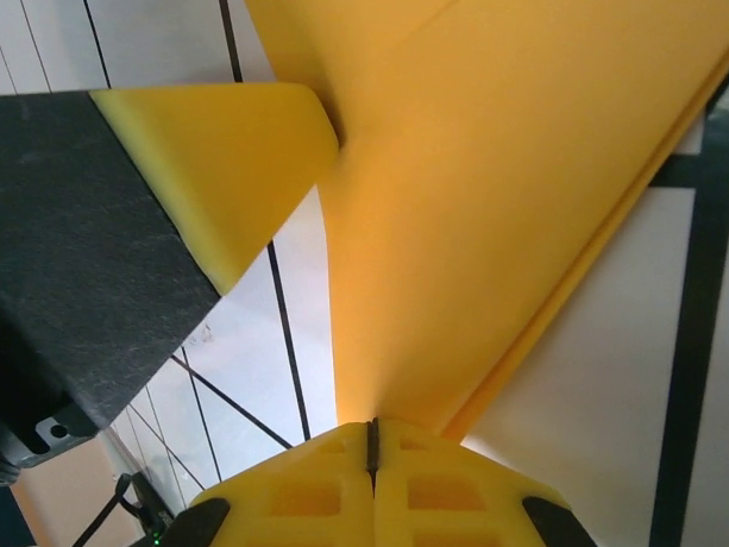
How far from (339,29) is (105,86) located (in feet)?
0.47

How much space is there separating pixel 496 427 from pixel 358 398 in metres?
0.04

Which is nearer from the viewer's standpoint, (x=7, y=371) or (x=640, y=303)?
(x=640, y=303)

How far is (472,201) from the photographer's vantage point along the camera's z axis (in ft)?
0.25

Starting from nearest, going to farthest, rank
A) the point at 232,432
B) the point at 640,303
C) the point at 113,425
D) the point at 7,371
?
1. the point at 640,303
2. the point at 7,371
3. the point at 232,432
4. the point at 113,425

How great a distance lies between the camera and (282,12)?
96 millimetres

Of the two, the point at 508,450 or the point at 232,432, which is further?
the point at 232,432

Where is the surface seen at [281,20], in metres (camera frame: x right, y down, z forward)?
(-0.017, -0.052, 0.097)

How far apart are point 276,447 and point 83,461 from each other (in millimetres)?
621

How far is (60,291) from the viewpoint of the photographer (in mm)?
73

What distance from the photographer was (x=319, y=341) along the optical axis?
129 mm

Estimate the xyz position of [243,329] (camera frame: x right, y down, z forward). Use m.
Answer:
(-0.043, 0.020, 0.165)

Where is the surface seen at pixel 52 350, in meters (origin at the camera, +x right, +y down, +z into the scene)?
(-0.051, 0.013, 0.076)

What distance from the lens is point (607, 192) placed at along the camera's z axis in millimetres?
61

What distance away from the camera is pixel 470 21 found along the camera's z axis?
0.220ft

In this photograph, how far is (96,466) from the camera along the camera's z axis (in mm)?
659

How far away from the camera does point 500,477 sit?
0.222 ft

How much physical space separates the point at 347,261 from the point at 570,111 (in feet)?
0.19

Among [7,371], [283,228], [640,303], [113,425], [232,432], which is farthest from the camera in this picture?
[113,425]

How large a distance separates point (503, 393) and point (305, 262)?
0.195 ft

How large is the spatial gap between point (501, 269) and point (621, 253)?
1.9 centimetres

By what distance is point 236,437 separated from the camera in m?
0.21

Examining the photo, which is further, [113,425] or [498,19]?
[113,425]
